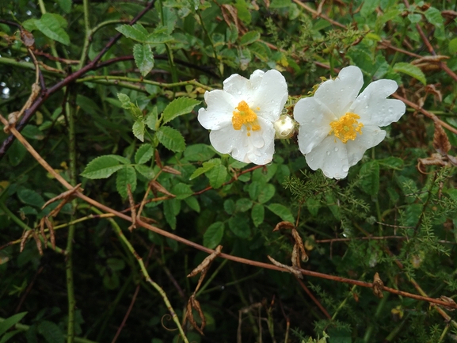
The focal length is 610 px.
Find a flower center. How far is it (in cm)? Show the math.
Position in the image: (346, 127)
Edges: (329, 134), (361, 123)
Size in the image = √((361 - 329)² + (134 - 123)²) = 34 px
Physical size ≈ 1.5 cm
Depth = focal length · physical size / size in the image = 610 · 1.5 / 34 = 26.9 cm
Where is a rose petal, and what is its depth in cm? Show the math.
Position in the image: (312, 123)
Edges: (310, 150), (313, 97)
Size in the image = √((313 - 310)² + (150 - 97)²) = 53 px
Physical size ≈ 2.2 cm
Depth = focal length · physical size / size in the image = 610 · 2.2 / 53 = 25.3 cm
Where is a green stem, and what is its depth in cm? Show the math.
Position in the image: (72, 227)
Edges: (70, 341), (72, 97)
Size in the image = √((72 - 70)² + (341 - 97)²) = 244 px
Physical size ≈ 13.3 cm
Depth = focal length · physical size / size in the image = 610 · 13.3 / 244 = 33.2 cm
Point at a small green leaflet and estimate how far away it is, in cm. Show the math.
Position in the image: (102, 167)
Edges: (81, 175), (119, 161)
Size in the image = √((119 - 81)² + (175 - 161)²) = 40 px
Physical size ≈ 2.0 cm
Depth = focal length · physical size / size in the image = 610 · 2.0 / 40 = 30.5 cm
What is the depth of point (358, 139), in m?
0.263
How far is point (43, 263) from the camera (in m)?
0.357
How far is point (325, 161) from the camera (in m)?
0.258
